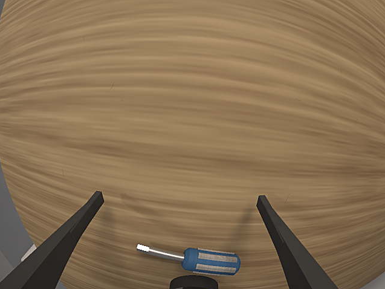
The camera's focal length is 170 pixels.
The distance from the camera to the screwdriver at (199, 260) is 11.6 centimeters.
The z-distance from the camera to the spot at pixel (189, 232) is 12.7 centimeters.
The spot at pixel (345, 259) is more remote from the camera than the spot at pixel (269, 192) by 3.8 centimeters.
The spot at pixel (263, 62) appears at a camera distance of 8.9 centimeters.
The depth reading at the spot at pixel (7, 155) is 11.7 centimeters.
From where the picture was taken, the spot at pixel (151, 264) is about 14.4 centimeters away.
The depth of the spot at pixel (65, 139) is 10.8 centimeters.
